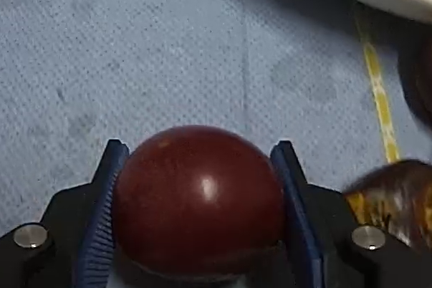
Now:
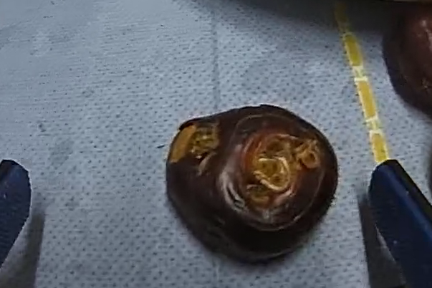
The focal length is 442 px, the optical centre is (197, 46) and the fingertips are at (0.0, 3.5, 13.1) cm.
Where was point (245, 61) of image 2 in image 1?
[274, 56]
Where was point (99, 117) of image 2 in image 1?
[124, 92]
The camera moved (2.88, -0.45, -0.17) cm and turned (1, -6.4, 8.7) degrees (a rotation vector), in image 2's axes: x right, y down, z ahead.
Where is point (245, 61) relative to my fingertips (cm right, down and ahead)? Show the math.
In image 1: (274, 56)
Lens distortion: small
With the camera's turn undone = (274, 56) rotated by (-1, 6.4, -8.7) degrees = (327, 48)
Disparity in x = 327 - 245 = 82 px
Pixels from centre = 327 - 197 = 130 px
Depth = (focal length * move right - pixels from centre * move ahead) / disparity = (442 * 2.88 - 130 * (-0.17)) / 82 = (1272.96 - (-22.1)) / 82 = 1295.06 / 82 = 15.8 cm
Right of the camera = (x - centre x) * depth / focal length = (245 - 197) * 15.8 / 442 = 1.7 cm
Down from the camera = (y - centre y) * depth / focal length = (61 - 46) * 15.8 / 442 = 0.5 cm
From the fingertips = (right, down, depth) - fingertips = (1.7, 0.5, 15.8) - (0.0, 3.5, 13.1) = (1.7, -3.0, 2.7) cm
Between the fingers? no
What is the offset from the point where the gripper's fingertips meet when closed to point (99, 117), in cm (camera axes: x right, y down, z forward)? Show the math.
In image 1: (124, 92)
Lens distortion: small
With the camera's turn undone = (124, 92) rotated by (-1, 6.4, -8.7) degrees = (182, 106)
Disparity in x = 182 - 99 = 83 px
Pixels from centre = 182 - 197 = -15 px
Depth = (focal length * move right - pixels from centre * move ahead) / disparity = (442 * 2.88 - (-15) * (-0.17)) / 83 = (1272.96 - 2.55) / 83 = 1270.41 / 83 = 15.3 cm
Right of the camera = (x - centre x) * depth / focal length = (99 - 197) * 15.3 / 442 = -3.4 cm
Down from the camera = (y - centre y) * depth / focal length = (117 - 46) * 15.3 / 442 = 2.5 cm
From the fingertips = (right, down, depth) - fingertips = (-3.4, 2.5, 15.3) - (0.0, 3.5, 13.1) = (-3.4, -1.0, 2.2) cm
Between the fingers? no
